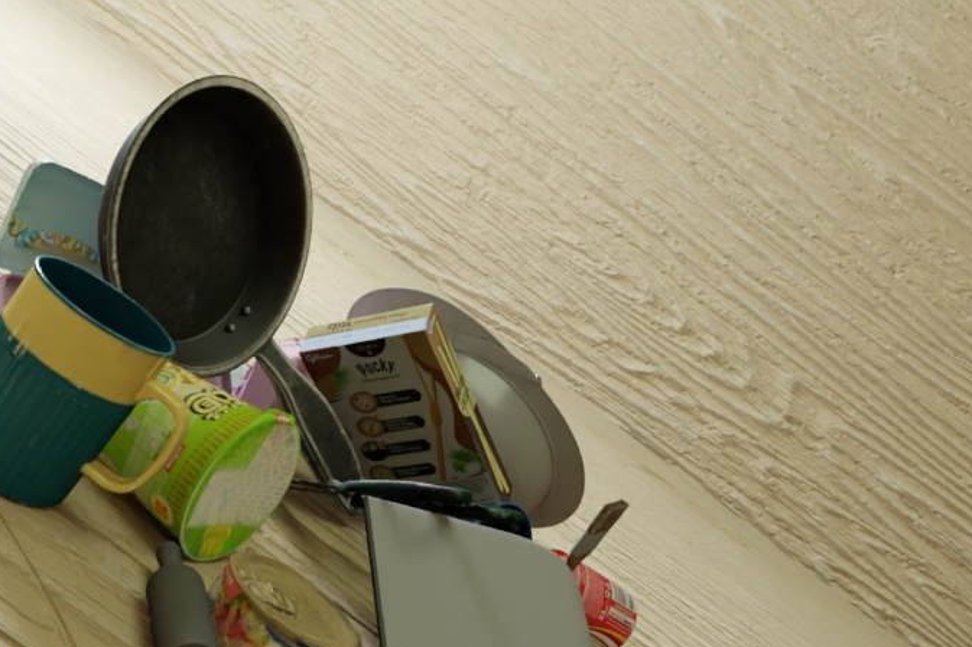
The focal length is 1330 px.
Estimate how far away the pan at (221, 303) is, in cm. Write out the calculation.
Endpoints: (249, 81), (324, 484)
Physical span ≈ 27.7 cm
Span in the image = √((324 - 249)² + (484 - 81)²) = 410 px
Depth = focal length × physical span / span in the image = 1330 × 27.7 / 410 = 89.9 cm
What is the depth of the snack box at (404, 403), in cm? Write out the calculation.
Endpoints: (400, 307), (482, 503)
Physical span ≈ 16.3 cm
Span in the image = √((482 - 400)² + (503 - 307)²) = 212 px
Depth = focal length × physical span / span in the image = 1330 × 16.3 / 212 = 102.3 cm
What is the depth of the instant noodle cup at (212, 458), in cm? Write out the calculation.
Endpoints: (289, 415), (185, 556)
Physical span ≈ 10.3 cm
Span in the image = √((289 - 185)² + (556 - 415)²) = 175 px
Depth = focal length × physical span / span in the image = 1330 × 10.3 / 175 = 78.3 cm
